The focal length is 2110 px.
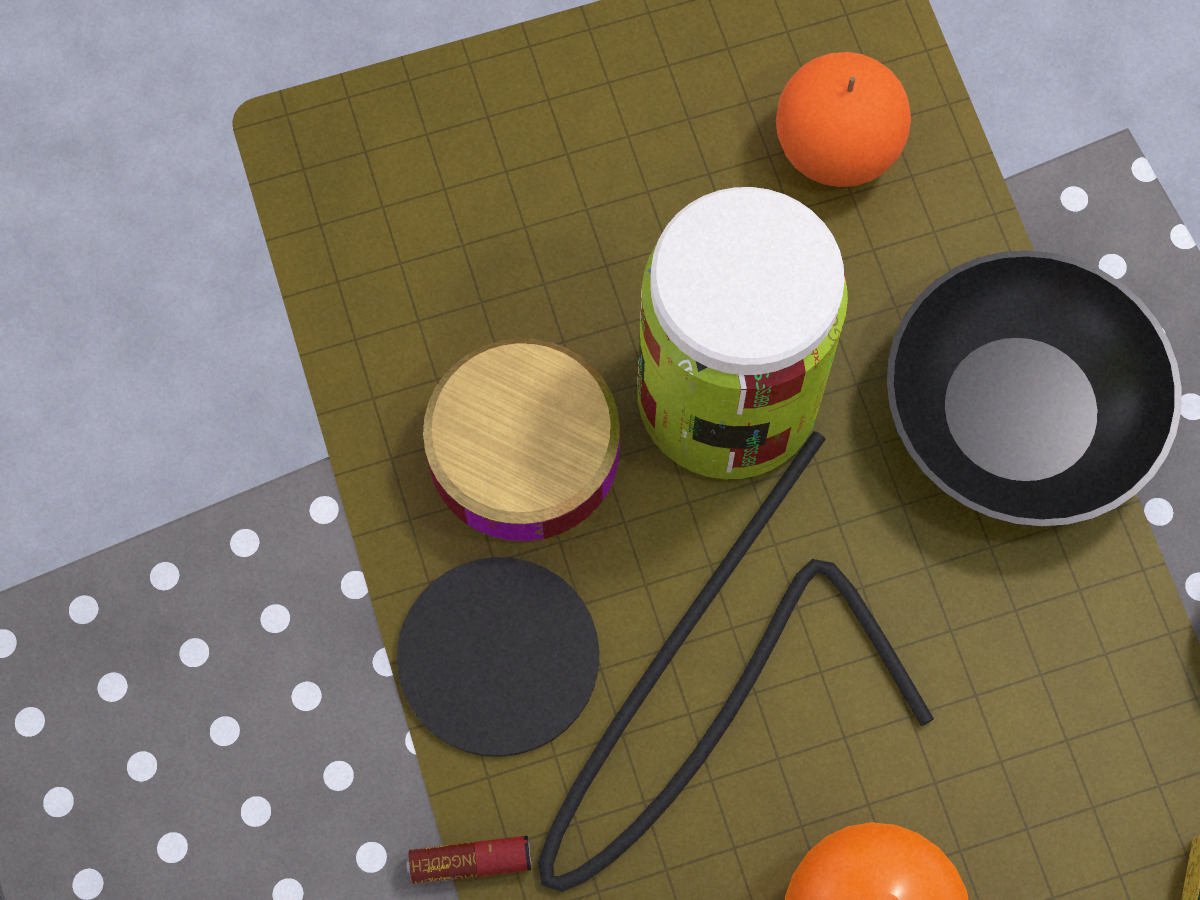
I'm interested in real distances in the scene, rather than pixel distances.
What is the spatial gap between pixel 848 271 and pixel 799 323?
0.547ft

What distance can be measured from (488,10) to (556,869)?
1048 mm

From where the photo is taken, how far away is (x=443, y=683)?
90.2 cm

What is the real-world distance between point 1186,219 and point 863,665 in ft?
3.027

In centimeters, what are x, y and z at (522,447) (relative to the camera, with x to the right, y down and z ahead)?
(-3.3, -0.1, 90.4)

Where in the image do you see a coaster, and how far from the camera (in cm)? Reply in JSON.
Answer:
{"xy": [498, 656], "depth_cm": 90.6}

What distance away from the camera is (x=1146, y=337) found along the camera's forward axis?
927 millimetres

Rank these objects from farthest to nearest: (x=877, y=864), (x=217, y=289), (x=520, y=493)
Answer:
(x=217, y=289)
(x=520, y=493)
(x=877, y=864)

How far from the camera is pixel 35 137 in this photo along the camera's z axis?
1.734 meters

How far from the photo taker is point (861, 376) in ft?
3.121

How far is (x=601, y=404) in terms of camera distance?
35.82 inches

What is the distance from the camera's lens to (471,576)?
91.7 cm

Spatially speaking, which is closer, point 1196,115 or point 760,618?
point 760,618

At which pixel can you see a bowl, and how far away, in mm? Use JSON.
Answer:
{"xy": [1034, 388], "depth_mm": 945}

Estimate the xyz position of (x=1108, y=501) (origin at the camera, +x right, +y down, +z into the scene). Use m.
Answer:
(0.217, 0.022, 0.900)

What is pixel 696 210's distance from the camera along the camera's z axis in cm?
82.4

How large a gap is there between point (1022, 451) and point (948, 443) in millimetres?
33

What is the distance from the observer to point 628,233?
0.974 metres
